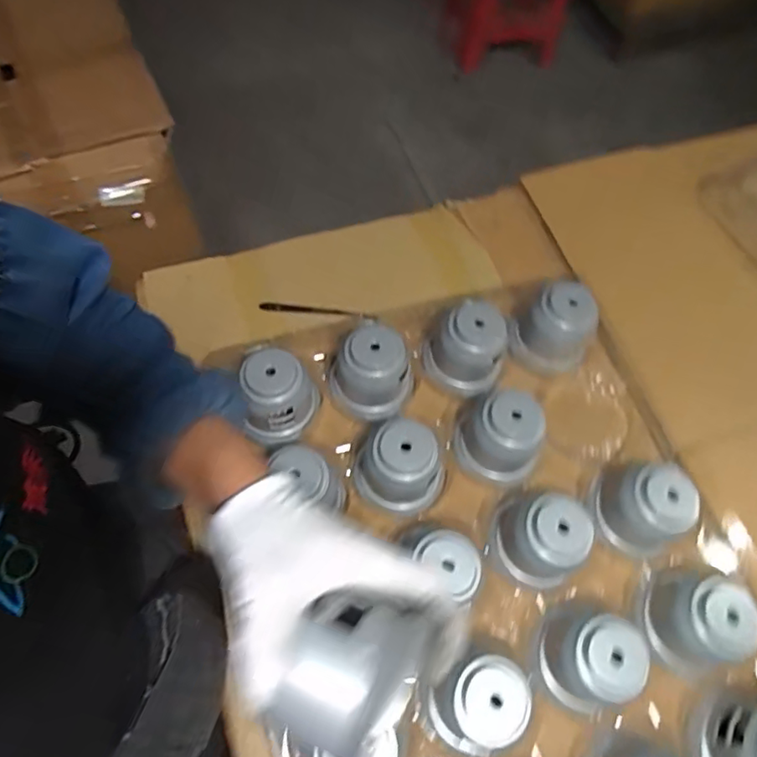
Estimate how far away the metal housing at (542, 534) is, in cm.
52.8
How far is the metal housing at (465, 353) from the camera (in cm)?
61.4
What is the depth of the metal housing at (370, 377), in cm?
59.2
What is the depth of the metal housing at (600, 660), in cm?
49.2
